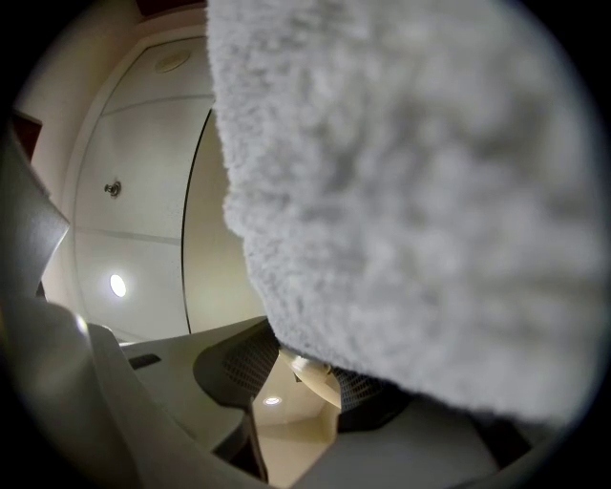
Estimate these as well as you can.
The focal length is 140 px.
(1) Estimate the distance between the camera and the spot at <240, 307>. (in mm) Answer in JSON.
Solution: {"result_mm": 389}
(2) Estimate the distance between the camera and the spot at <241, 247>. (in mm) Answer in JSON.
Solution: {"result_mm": 372}
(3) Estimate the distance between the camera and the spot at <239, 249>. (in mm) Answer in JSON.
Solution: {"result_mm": 371}
